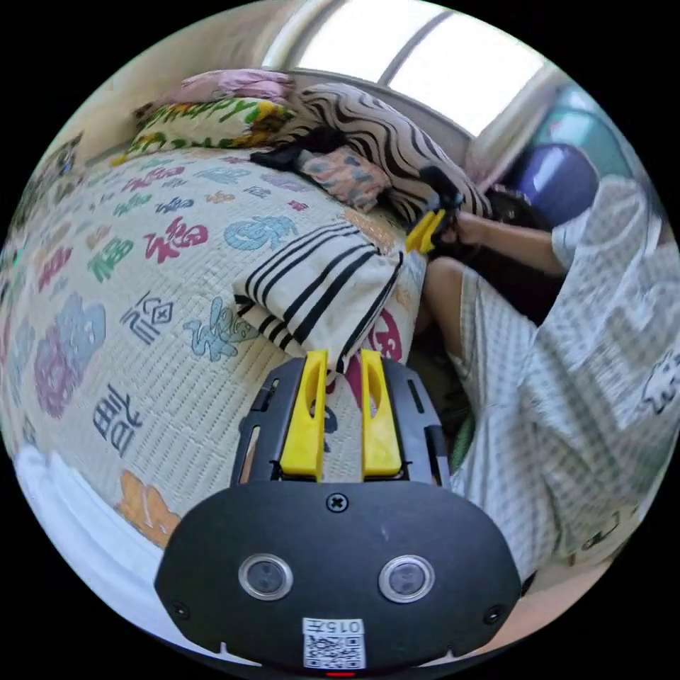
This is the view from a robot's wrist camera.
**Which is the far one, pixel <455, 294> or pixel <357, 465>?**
That's pixel <455, 294>.

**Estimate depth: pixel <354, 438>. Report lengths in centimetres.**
Depth: 21.6 centimeters.

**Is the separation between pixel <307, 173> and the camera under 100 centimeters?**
yep

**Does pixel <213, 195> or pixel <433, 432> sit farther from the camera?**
The farther one is pixel <213, 195>.

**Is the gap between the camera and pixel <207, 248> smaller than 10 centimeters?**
nope

